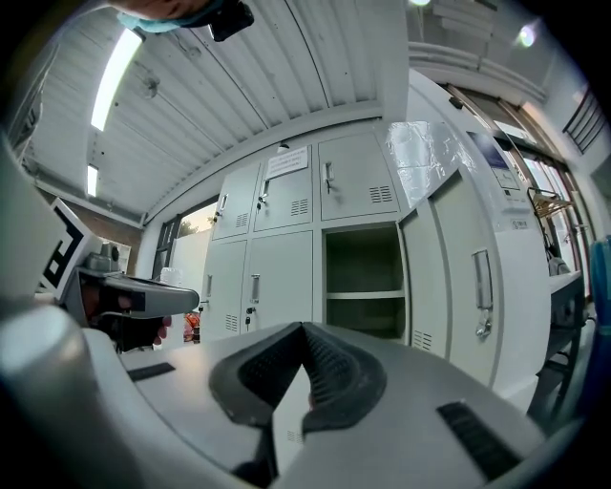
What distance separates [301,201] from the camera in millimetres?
527

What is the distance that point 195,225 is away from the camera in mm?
2015

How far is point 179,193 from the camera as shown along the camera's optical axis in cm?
188.6

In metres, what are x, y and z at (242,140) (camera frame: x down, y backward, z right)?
(-1.311, -1.438, -0.770)

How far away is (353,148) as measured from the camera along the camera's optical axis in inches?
20.09

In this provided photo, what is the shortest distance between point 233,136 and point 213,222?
141.6 centimetres

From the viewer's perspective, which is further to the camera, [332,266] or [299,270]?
[332,266]

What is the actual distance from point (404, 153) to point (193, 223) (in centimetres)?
281.6

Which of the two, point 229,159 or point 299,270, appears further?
point 229,159

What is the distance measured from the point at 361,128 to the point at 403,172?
107.3 centimetres

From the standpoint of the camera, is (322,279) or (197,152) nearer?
(322,279)

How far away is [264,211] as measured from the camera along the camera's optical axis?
577mm

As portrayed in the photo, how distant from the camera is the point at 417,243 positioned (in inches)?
12.23

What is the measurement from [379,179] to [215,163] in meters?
2.037

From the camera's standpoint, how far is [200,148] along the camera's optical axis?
142.1 centimetres

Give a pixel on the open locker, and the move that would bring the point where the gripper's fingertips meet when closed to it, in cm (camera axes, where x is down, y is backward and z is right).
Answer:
(363,278), offset (11.2, -64.2, 32.4)

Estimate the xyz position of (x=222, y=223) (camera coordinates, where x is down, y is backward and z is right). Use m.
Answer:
(-0.122, -0.658, -0.410)

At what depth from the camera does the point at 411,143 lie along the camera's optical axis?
48.1 centimetres
